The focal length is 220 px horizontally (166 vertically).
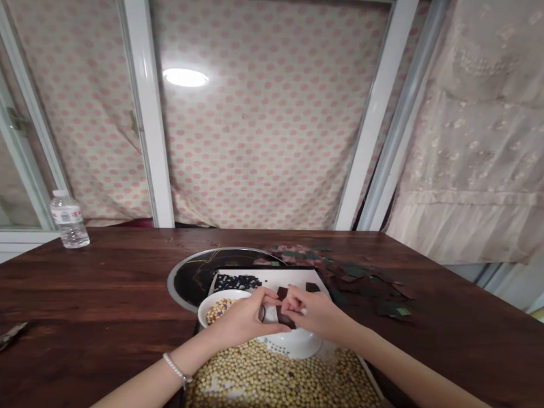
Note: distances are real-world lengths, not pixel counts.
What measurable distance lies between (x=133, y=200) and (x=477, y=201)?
4.397 ft

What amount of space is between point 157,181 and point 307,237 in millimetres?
606

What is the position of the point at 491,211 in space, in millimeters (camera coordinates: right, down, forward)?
(871, 44, 944)

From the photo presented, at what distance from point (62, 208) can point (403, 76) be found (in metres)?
1.187

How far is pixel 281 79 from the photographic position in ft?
2.448

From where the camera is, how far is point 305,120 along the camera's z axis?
2.634ft

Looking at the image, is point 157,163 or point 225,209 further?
point 225,209

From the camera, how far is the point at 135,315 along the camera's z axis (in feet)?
1.172

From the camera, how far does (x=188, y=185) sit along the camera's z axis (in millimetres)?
818

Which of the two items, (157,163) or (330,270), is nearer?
(330,270)

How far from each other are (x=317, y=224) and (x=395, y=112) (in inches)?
24.55

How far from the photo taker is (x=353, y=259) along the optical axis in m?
0.648

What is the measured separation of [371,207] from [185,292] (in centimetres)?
81.4

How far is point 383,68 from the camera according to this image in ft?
2.401

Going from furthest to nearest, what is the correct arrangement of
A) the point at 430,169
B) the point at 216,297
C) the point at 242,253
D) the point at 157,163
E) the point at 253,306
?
the point at 430,169
the point at 157,163
the point at 242,253
the point at 216,297
the point at 253,306

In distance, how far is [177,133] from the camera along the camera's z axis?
73.7 centimetres

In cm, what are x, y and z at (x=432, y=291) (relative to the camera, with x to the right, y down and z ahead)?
(36.5, 26.8, 51.1)

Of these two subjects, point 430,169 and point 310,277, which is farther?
point 430,169

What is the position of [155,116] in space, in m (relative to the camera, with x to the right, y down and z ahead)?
(-0.365, -0.362, 0.665)

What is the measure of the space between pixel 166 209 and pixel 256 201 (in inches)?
13.85

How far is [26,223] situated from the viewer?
0.793 metres

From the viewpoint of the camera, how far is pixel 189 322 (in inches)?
13.91

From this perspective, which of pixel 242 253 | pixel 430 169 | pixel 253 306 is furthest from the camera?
pixel 430 169
